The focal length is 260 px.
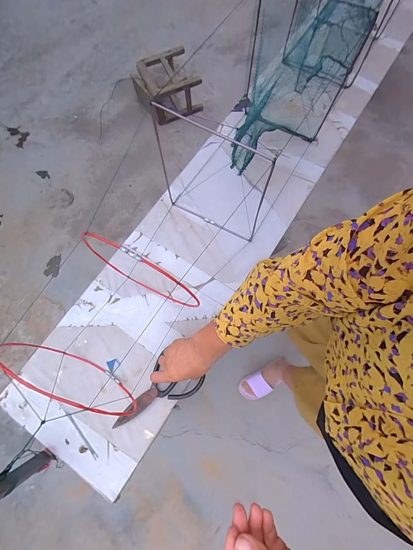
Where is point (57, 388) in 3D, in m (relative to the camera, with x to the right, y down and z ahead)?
(-0.296, 0.225, 0.506)

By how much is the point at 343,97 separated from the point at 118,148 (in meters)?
1.20

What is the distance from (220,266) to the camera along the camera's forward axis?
0.57 m

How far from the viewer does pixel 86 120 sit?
1549mm

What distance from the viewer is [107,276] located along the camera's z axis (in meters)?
0.57

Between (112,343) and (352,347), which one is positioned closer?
(352,347)

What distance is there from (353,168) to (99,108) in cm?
160.0

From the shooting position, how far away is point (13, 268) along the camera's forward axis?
1.32m

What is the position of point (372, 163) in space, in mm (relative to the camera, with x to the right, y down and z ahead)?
(1032, -695, 1589)

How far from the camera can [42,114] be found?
5.065 ft

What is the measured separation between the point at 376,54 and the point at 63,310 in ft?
5.09

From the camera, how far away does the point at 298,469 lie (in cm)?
102.6

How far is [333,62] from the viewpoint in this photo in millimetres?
660

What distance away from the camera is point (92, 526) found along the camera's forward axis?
3.330ft

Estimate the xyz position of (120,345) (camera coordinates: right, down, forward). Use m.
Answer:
(-0.180, 0.146, 0.532)

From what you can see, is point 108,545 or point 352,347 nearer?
point 352,347

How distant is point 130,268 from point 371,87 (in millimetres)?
845

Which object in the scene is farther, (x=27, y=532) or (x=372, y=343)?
(x=27, y=532)

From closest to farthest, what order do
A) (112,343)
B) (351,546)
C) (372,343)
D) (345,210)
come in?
(372,343) → (112,343) → (351,546) → (345,210)

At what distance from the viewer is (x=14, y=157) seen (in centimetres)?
147.3

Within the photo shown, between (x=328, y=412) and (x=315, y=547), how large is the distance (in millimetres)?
1029

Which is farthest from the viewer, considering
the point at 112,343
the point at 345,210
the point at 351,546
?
the point at 345,210

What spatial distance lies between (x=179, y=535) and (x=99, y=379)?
0.96m
